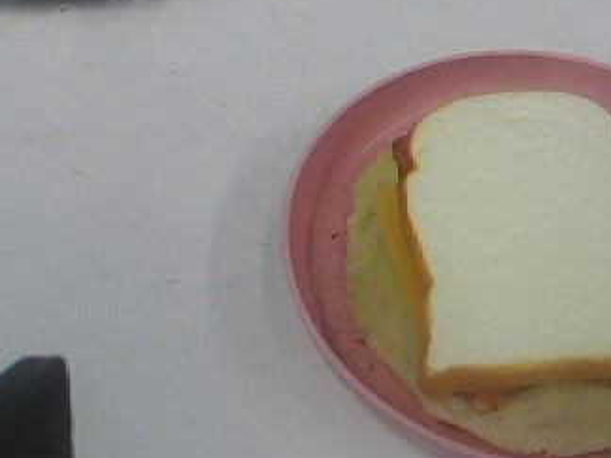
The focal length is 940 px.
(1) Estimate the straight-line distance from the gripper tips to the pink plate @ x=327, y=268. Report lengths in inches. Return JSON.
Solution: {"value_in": 11.4}
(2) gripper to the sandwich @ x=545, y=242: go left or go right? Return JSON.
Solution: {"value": "right"}
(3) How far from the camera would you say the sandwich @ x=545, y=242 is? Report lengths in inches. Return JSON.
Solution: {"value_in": 14.2}
